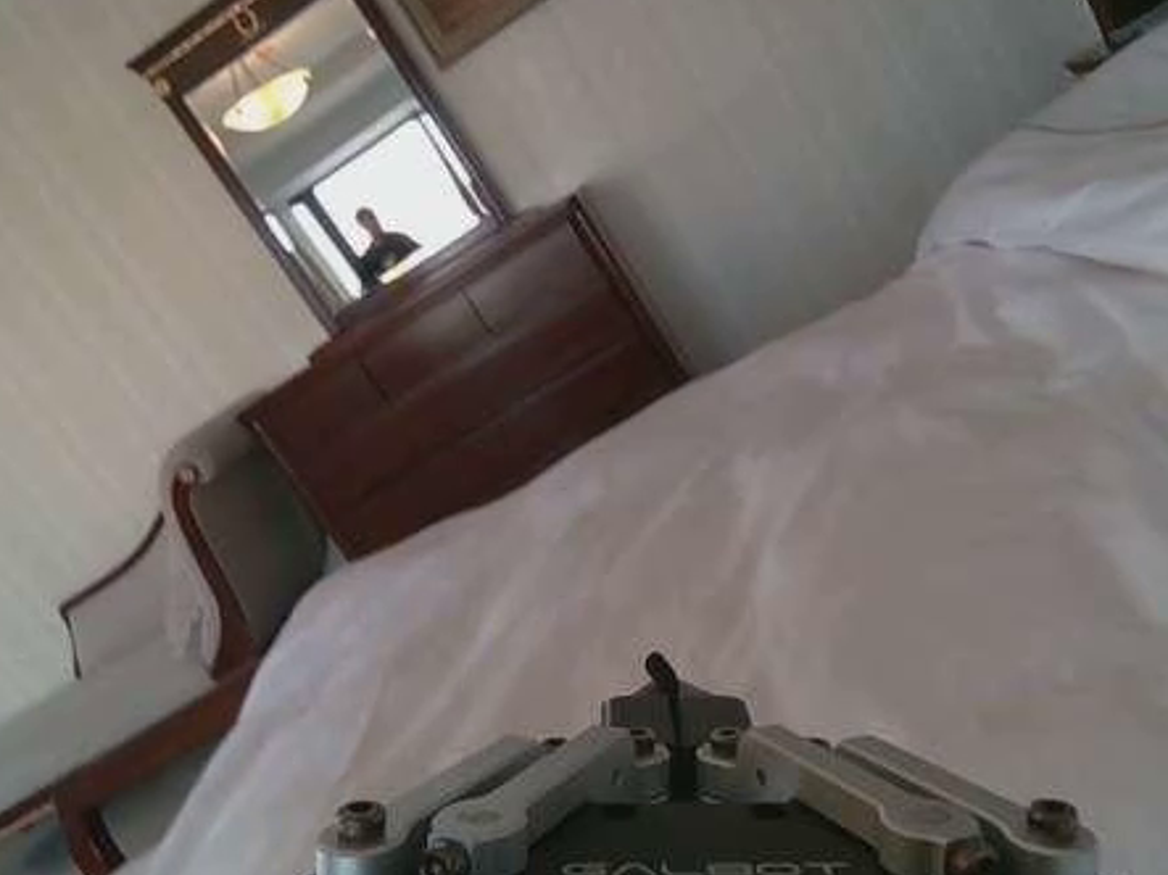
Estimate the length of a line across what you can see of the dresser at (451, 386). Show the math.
Actual size ≈ 110.5 cm
Edge pixels: (294, 481), (628, 281)
Size in pixels = √((628 - 294)² + (481 - 281)²) = 389 px
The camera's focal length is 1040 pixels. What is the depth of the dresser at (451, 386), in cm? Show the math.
Depth = focal length × actual size / size in pixels = 1040 × 110.5 / 389 = 295.4 cm
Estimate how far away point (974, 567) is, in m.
0.60
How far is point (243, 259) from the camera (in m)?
3.23
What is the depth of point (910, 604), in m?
0.60
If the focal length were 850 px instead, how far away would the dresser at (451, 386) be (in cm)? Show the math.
Depth = focal length × actual size / size in pixels = 850 × 110.5 / 389 = 241.5 cm
